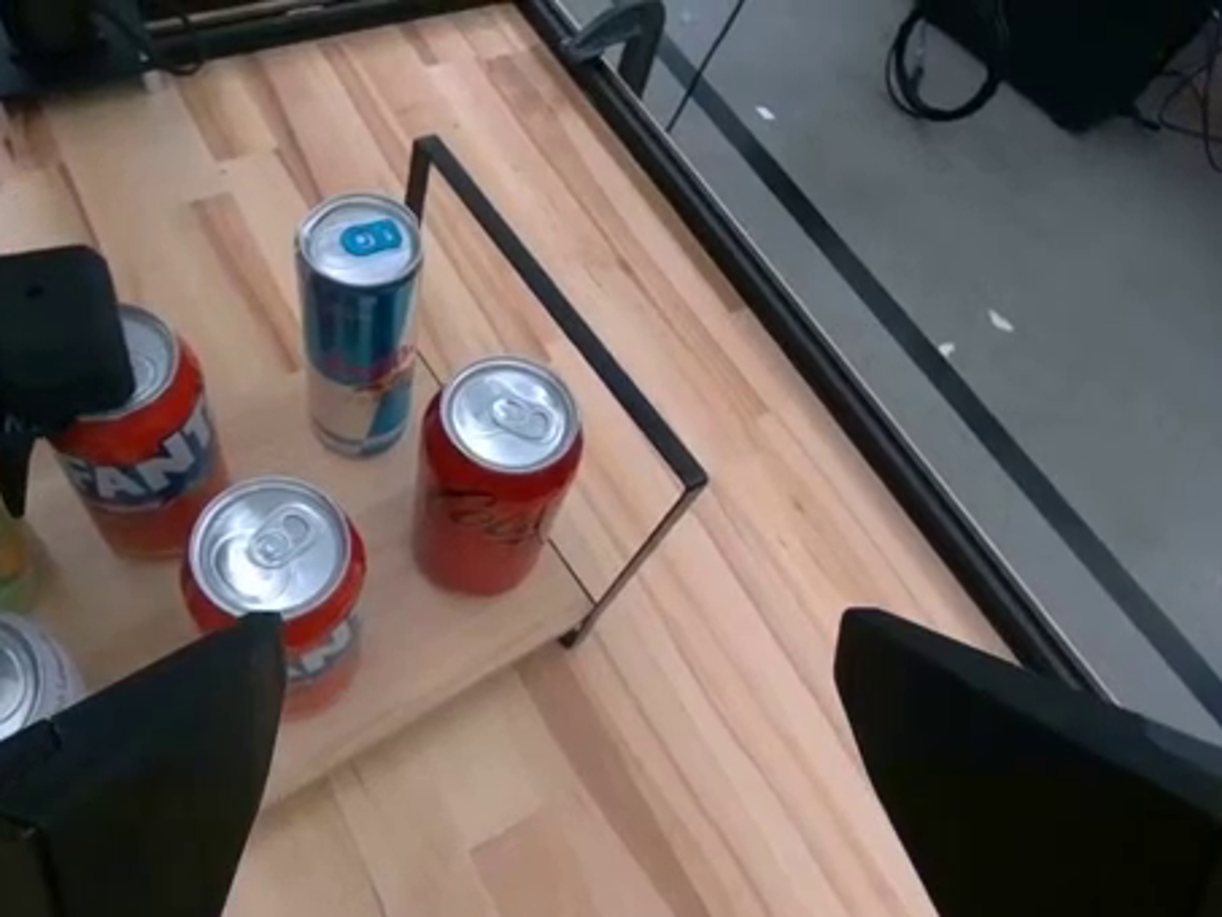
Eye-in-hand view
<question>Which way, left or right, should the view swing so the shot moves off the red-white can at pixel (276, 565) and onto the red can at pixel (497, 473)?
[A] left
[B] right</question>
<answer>B</answer>
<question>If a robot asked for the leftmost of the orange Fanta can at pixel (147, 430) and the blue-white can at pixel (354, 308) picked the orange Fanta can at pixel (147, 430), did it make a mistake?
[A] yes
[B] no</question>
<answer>B</answer>
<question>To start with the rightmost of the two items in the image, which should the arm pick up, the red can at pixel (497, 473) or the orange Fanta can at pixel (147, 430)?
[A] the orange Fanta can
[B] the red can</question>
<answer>B</answer>
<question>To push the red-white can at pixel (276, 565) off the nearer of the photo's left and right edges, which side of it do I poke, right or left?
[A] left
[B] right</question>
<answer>B</answer>
